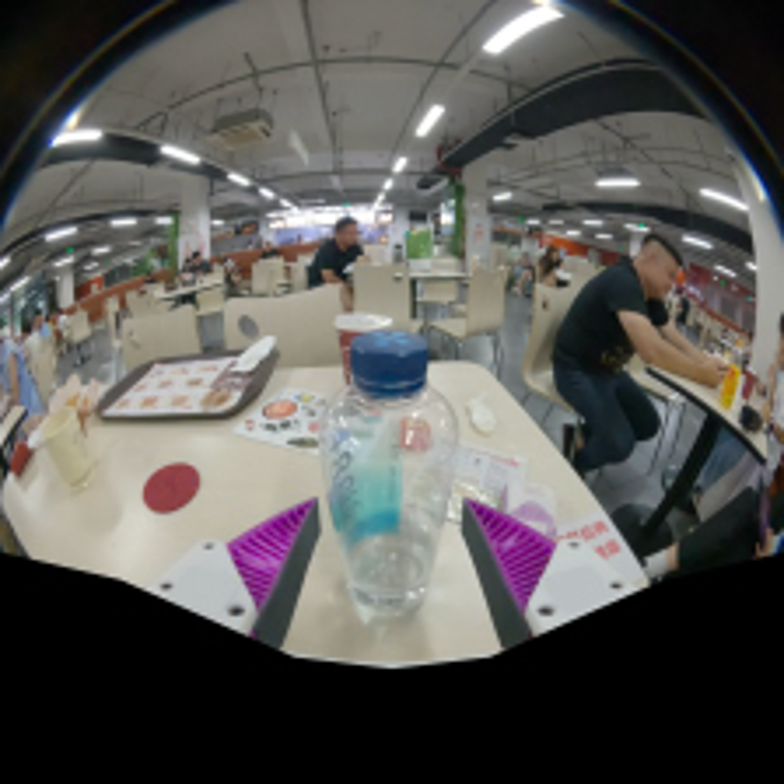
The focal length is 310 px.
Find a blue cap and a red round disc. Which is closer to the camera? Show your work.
Blue cap: pixel (386, 365), depth ~ 11.4 cm
Red round disc: pixel (169, 488), depth ~ 28.4 cm
Comparison: 11.4 < 28.4
Answer: blue cap
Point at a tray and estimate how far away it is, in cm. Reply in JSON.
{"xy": [264, 369], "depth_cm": 52.8}
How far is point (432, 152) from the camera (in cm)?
518.3
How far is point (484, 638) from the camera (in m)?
0.163
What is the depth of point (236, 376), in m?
0.550
